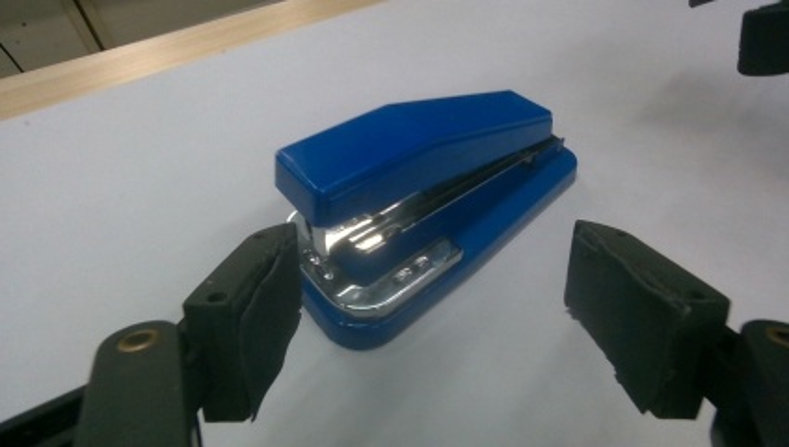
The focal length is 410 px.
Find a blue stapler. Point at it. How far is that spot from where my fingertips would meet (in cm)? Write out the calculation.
Where the fingertips would meet: at (429, 250), depth ≈ 11.4 cm
Blue stapler: at (415, 185), depth ≈ 12.1 cm
Ahead = object depth - fingertip depth = 12.1 - 11.4 = 0.7 cm
Right of the fingertips ≈ -0.3 cm
Down from the fingertips ≈ -1.9 cm
Total distance = √(ahead² + right² + down²) = √(0.7² + (-0.3)² + (-1.9)²) = 2.0 cm
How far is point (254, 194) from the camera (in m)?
0.176
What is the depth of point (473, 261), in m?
0.147
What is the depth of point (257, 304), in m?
0.071
